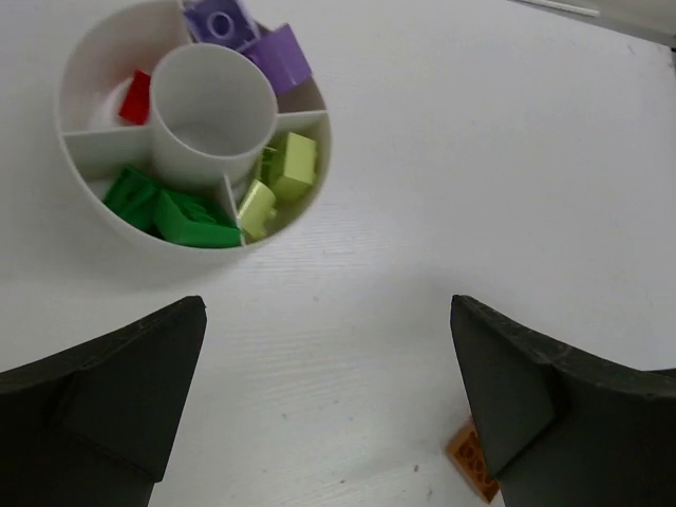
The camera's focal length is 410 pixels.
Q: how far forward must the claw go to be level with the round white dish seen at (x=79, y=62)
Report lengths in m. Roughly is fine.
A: 0.14 m
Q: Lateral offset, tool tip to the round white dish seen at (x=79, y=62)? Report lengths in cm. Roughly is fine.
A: left by 13 cm
